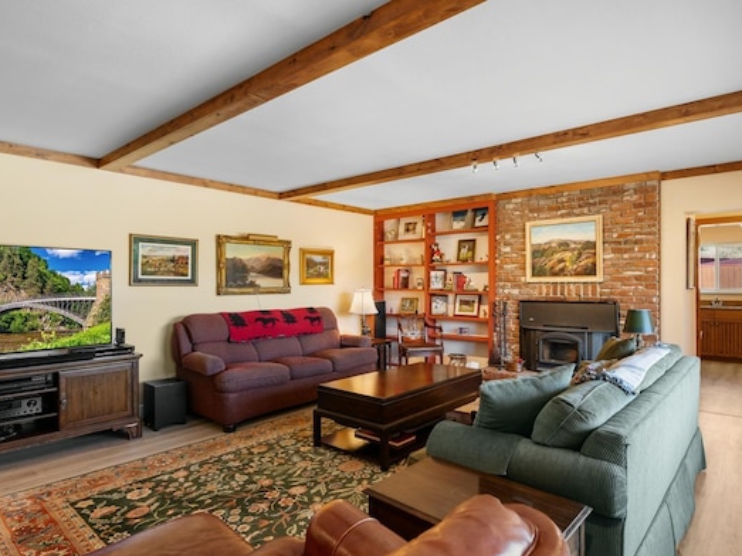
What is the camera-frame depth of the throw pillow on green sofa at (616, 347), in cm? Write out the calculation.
Edge pixels: (598, 353), (637, 348)
Physical span across the view ≈ 27.7 cm
Apparent span = sqrt((637 - 598)^2 + (353 - 348)^2) = 39 px
Focal length ≈ 450 px
Distance from the camera = focal length * physical span / apparent span = 450 * 27.7 / 39 = 319.6 cm
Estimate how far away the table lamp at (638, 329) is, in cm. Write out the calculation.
Edge pixels: (639, 308), (639, 347)
Physical span across the view ≈ 36.7 cm
Apparent span = 347 - 308 = 39 px
Distance from the camera = focal length * physical span / apparent span = 450 * 36.7 / 39 = 423.5 cm
